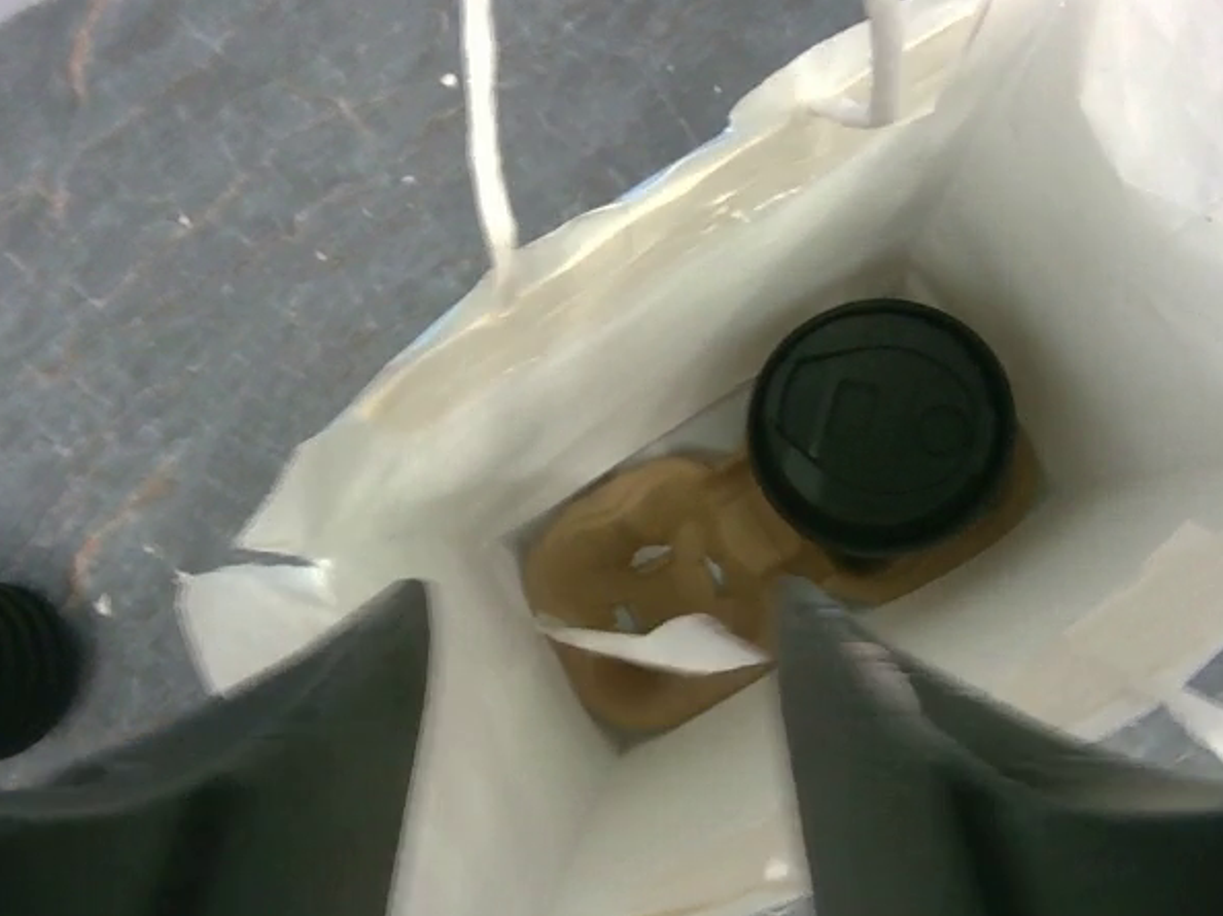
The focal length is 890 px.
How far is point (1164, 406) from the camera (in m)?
0.24
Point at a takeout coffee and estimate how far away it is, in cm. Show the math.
Position in the image: (882, 425)
Edge pixels: (756, 477), (1006, 377)
Size in the image = √((1006 - 756)² + (477 - 377)²) = 269 px
Physical size ≈ 8.7 cm
Depth = focal length × physical size / size in the image = 890 × 8.7 / 269 = 28.8 cm
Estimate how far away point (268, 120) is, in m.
0.46
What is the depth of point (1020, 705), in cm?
17.2
